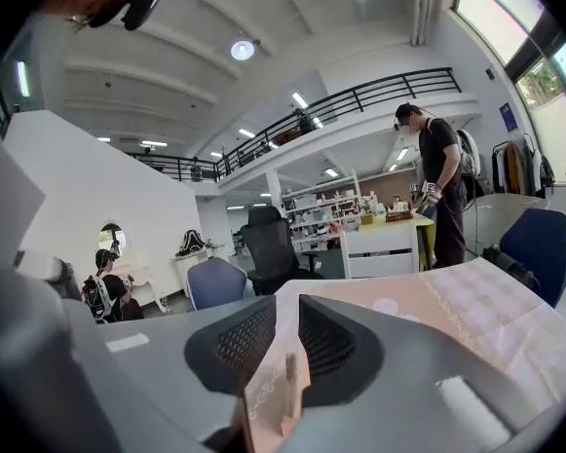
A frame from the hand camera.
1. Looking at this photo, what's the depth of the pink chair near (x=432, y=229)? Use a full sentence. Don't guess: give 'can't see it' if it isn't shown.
can't see it
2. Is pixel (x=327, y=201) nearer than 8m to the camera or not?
yes
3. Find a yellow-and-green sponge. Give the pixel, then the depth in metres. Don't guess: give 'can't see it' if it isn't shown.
can't see it
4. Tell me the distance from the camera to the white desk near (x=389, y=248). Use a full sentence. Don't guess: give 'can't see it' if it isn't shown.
The depth of the white desk near (x=389, y=248) is 0.58m.
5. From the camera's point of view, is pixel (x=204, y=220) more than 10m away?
no
